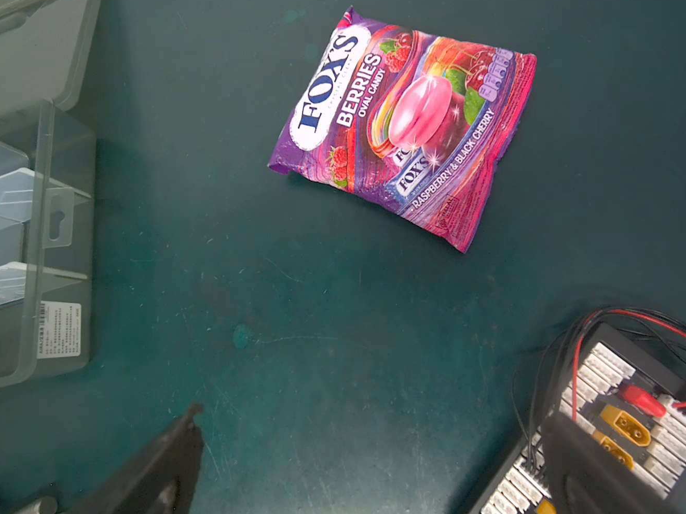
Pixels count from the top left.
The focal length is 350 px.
aligned with the purple candy bag at pixel <399, 122> within 40 millimetres? (yes/no) -> No
How far forward, along the gripper's axis, is the purple candy bag at pixel <399, 122> from the tips of the jaws in mm? Digits only. -> 171
